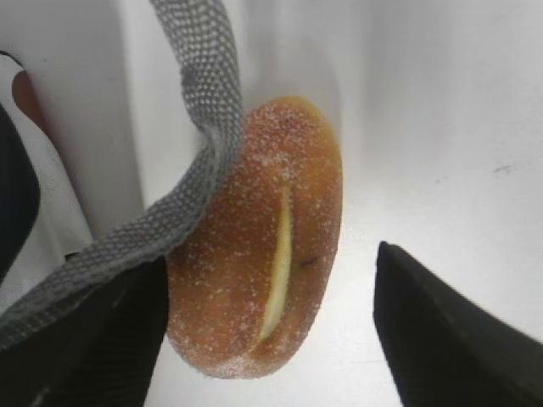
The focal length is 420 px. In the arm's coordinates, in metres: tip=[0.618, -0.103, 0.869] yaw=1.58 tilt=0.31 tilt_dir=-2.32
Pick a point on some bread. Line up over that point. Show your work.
Bread: pixel (264, 255)
Going straight down, the gripper lands at: (275, 264)
Offset right in the picture ≈ -0.003 m
Offset up in the picture ≈ 0.003 m
Picture right, in the arm's axes = (cos(yaw), sin(yaw)) = (cos(1.58), sin(1.58)) = (-0.009, 1.000)
Picture up, in the arm's axes = (-sin(yaw), cos(yaw)) = (-1.000, -0.009)
Move = offset right × picture right + offset up × picture up = -0.003 × (-0.009, 1.000) + 0.003 × (-1.000, -0.009) = (-0.003, -0.003) m
Target = tip + move = (0.618, -0.103) + (-0.003, -0.003) = (0.615, -0.106) m
Length of the move = √((-0.003)² + (-0.003)²) = 0.004 m
Lined up before moving (within 0.02 m)? 0.004 < 0.02, so yes
